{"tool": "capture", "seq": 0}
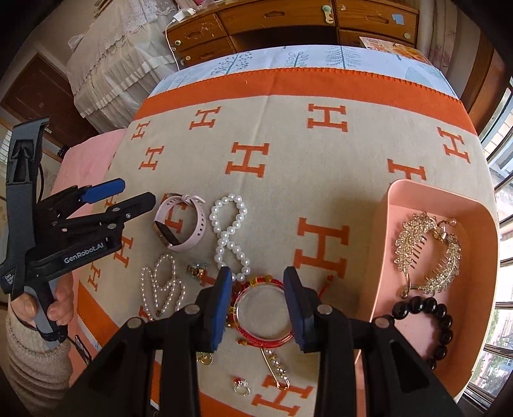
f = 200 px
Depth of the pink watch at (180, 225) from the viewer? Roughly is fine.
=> 213 mm
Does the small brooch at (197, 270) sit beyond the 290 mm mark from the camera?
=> no
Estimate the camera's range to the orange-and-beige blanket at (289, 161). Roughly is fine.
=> 193 mm
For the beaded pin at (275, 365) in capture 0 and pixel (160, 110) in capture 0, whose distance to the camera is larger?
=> pixel (160, 110) in capture 0
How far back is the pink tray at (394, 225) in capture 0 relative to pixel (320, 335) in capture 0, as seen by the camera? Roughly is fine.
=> 73 mm
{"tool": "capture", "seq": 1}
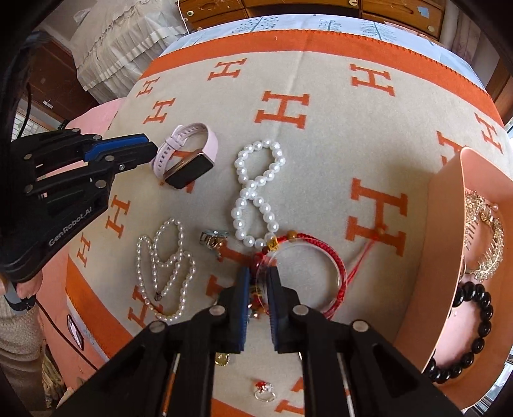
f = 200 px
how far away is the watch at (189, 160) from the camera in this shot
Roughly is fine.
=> 144 mm
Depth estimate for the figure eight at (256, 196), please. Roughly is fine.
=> 145 mm
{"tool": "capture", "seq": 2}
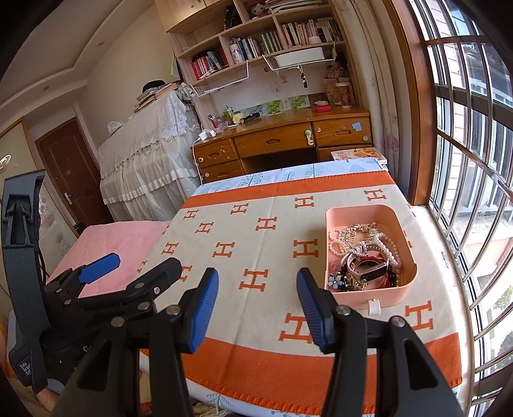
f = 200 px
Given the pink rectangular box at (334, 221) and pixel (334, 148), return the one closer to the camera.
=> the pink rectangular box at (334, 221)
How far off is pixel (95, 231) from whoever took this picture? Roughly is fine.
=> 1261 mm
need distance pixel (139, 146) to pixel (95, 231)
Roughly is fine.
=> 840 mm
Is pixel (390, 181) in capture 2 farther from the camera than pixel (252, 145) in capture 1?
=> yes
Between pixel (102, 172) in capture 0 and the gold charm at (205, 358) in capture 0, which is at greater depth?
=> pixel (102, 172) in capture 0
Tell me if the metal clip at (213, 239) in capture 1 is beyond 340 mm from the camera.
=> no
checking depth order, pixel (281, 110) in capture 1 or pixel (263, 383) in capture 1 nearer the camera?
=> pixel (263, 383) in capture 1
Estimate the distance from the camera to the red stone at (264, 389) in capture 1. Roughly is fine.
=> 109 mm
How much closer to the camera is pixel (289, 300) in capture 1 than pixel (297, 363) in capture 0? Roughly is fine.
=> 50 mm
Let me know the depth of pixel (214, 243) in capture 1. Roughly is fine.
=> 137 mm
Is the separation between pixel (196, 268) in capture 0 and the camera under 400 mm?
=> yes
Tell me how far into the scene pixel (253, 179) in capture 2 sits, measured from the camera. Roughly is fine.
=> 656 mm
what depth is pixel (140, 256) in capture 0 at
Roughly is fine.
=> 222 mm
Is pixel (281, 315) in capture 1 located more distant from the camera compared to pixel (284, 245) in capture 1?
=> no
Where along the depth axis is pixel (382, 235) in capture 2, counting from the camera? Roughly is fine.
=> 283 mm
